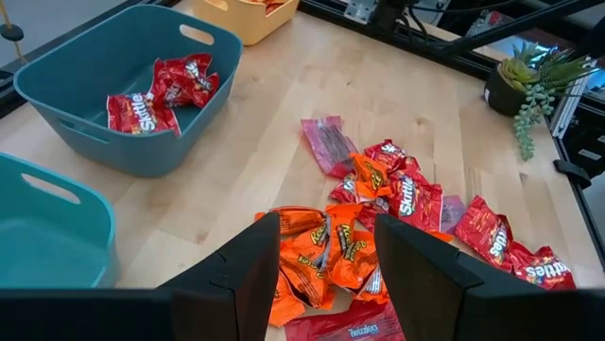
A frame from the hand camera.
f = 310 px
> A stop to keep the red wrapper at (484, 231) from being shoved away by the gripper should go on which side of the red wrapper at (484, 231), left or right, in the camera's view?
Right.
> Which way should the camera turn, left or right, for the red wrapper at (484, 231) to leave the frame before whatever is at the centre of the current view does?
Left.
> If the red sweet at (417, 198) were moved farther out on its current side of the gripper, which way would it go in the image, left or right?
Right.
